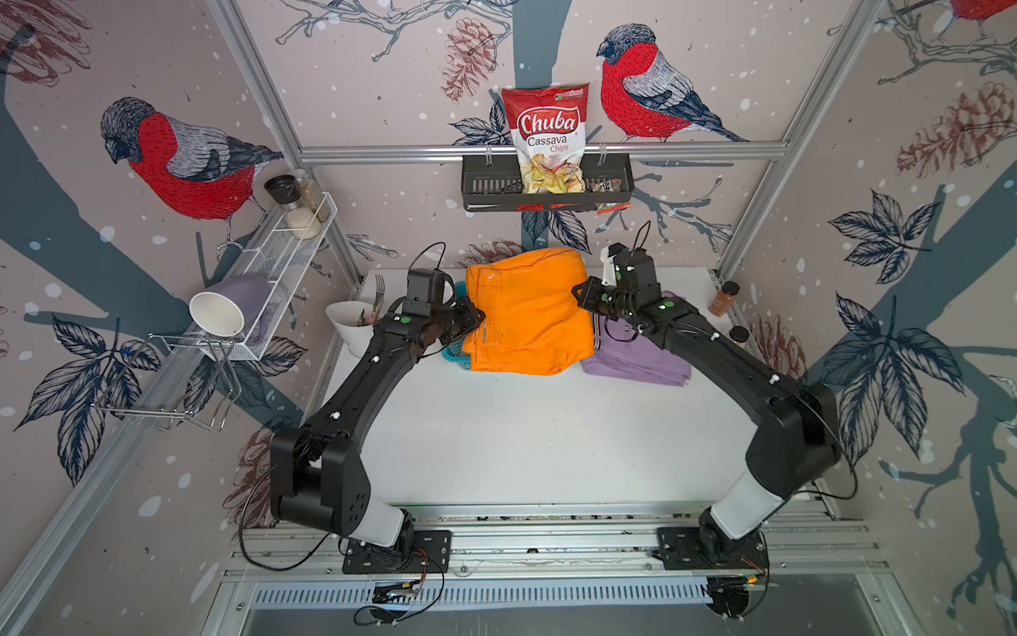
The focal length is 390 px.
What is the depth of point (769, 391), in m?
0.48
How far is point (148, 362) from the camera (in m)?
0.60
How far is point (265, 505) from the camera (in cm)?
84.4
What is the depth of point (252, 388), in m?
0.82
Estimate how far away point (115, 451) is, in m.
0.51
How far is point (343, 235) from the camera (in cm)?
115.5
